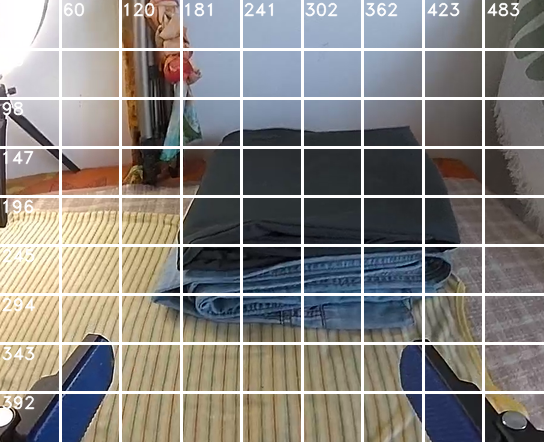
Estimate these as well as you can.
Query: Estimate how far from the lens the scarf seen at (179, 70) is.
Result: 16.7 inches
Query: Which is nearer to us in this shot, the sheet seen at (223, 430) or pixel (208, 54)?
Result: the sheet seen at (223, 430)
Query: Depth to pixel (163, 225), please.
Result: 16.3 inches
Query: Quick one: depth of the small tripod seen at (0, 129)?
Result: 16.2 inches
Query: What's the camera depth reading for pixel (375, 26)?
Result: 18.7 inches
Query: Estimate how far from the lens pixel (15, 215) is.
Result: 16.9 inches
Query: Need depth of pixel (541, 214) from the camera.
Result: 16.6 inches
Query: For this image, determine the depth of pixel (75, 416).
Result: 2.9 inches
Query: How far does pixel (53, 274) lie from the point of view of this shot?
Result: 13.5 inches
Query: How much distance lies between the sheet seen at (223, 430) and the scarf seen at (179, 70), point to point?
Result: 15.6 inches
